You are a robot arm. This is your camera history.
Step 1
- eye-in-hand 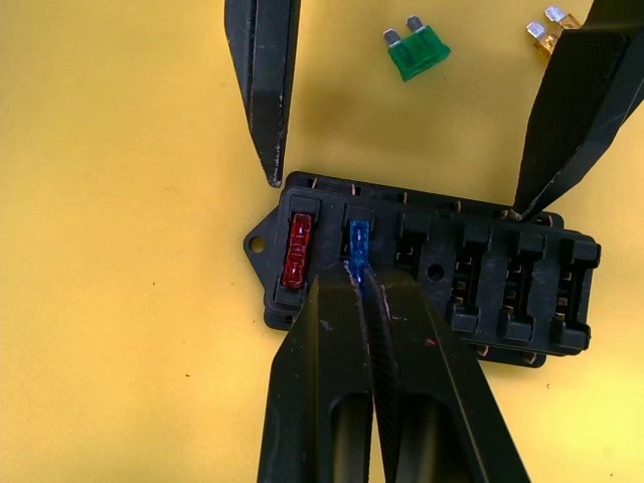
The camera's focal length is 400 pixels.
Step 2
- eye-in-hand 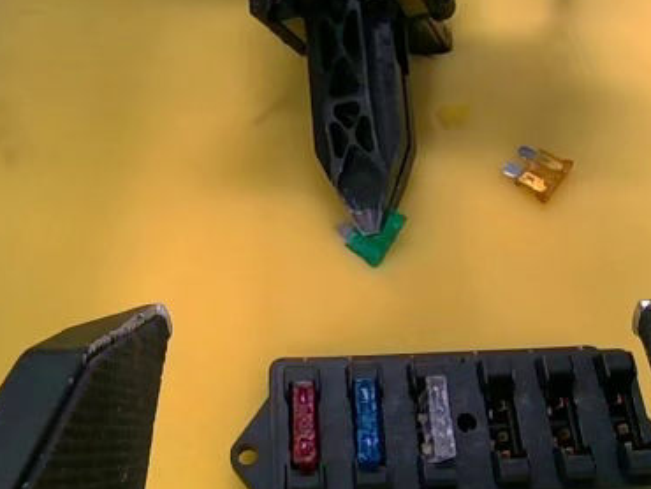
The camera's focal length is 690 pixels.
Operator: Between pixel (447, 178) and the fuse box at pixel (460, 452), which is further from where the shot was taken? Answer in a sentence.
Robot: That would be pixel (447, 178).
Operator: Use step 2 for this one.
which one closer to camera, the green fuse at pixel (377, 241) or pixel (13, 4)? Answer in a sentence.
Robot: I'd say the green fuse at pixel (377, 241).
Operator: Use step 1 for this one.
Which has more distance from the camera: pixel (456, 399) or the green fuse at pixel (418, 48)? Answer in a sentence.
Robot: The green fuse at pixel (418, 48) is the farther one.
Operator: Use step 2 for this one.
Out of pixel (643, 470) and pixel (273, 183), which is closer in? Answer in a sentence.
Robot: The closer one is pixel (643, 470).
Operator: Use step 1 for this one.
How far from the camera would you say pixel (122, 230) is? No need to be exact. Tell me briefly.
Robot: Close to 12 centimeters.
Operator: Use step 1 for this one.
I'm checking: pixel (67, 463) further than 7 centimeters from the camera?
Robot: Yes.
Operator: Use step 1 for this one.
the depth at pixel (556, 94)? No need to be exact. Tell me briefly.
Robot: Close to 11 centimeters.
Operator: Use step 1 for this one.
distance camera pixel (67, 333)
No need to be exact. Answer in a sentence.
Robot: I'd say 12 centimeters.
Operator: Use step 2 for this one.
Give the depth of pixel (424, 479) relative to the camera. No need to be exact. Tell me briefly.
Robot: Looks like 15 centimeters.
